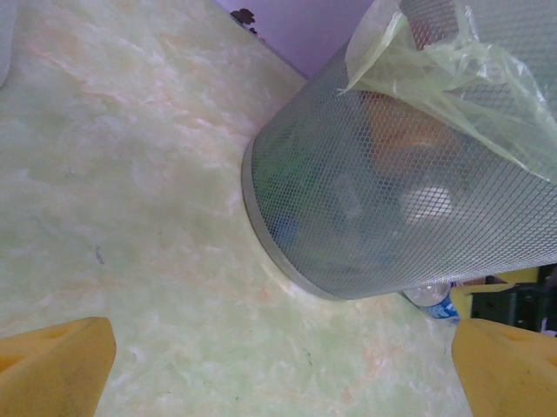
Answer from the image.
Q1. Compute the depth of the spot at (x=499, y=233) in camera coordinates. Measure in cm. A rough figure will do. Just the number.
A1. 19

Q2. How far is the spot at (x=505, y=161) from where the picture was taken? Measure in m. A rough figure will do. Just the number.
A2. 0.16

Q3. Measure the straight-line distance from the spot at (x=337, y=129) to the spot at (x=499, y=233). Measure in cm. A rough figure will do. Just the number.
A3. 11

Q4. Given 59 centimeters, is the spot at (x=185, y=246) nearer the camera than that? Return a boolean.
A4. True

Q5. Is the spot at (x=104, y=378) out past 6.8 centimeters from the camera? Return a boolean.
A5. True

